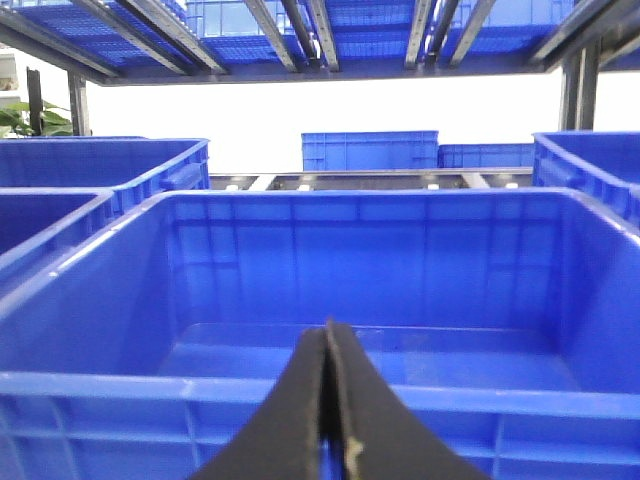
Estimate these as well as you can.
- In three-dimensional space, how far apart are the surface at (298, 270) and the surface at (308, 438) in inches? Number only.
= 18.4
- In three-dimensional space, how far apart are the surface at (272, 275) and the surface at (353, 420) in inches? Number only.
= 18.5
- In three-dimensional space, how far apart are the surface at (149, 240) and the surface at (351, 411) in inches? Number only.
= 17.3
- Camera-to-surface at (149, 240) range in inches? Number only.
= 19.0
